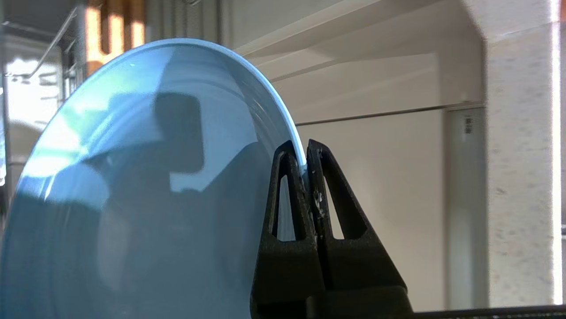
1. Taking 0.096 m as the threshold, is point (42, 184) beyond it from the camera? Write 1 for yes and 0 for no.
1
